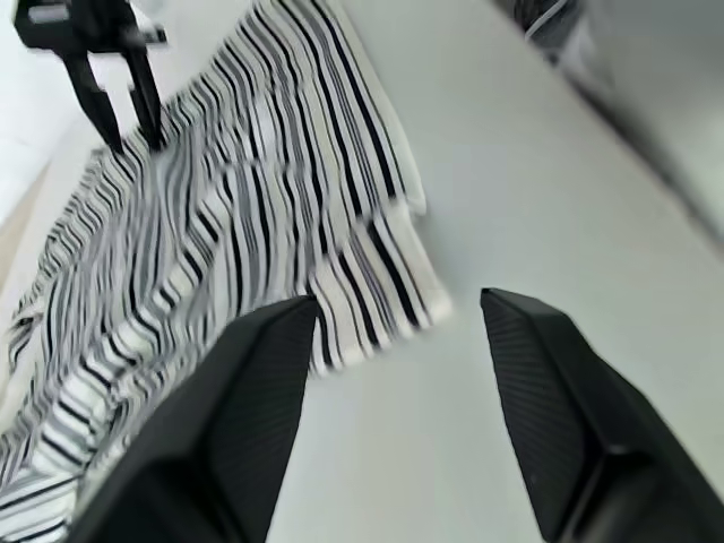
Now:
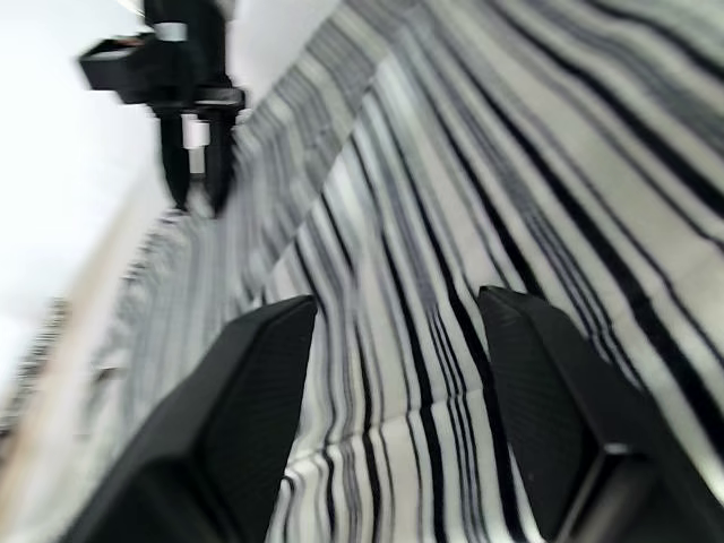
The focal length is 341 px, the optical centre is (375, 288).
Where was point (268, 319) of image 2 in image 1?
on the gripper
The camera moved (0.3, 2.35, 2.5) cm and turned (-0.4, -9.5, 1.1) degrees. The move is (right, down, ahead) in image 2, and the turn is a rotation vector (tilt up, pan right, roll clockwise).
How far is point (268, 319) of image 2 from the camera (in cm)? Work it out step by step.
In image 1: it moves with the camera, so can't triangulate
Depth by eye ≈ 7.3 cm
